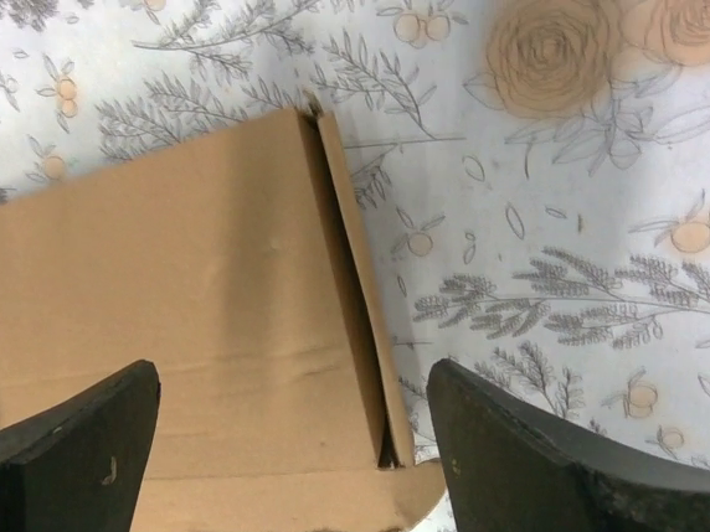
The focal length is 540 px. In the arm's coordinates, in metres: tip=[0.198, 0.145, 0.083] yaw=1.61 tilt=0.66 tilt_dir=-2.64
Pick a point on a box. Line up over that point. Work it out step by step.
Box: pixel (183, 261)
Where the gripper would land: (336, 319)
Gap right in the picture: about -0.059 m
Gap up in the picture: about 0.017 m
Picture right, in the arm's axes = (cos(yaw), sin(yaw)) = (cos(1.61), sin(1.61)) = (-0.039, 0.999)
Picture up, in the arm's axes = (-sin(yaw), cos(yaw)) = (-0.999, -0.039)
Move = gap right * picture right + gap up * picture up = -0.059 * (-0.039, 0.999) + 0.017 * (-0.999, -0.039) = (-0.015, -0.060) m
Target = tip + move = (0.198, 0.145) + (-0.015, -0.060) = (0.183, 0.085) m
Distance to move = sqrt((-0.015)^2 + (-0.060)^2) = 0.062 m
Already lined up (within 0.02 m)? 0.062 >= 0.02, so no
